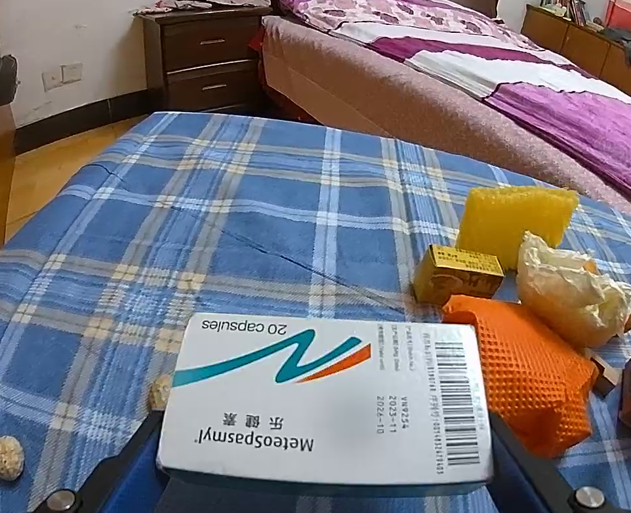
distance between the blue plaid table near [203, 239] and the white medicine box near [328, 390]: 14.8 cm
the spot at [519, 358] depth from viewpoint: 14.0 cm
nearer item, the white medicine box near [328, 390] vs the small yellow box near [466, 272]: the white medicine box
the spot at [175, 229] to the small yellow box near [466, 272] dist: 16.4 cm
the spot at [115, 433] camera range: 13.5 cm
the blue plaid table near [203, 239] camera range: 22.5 cm
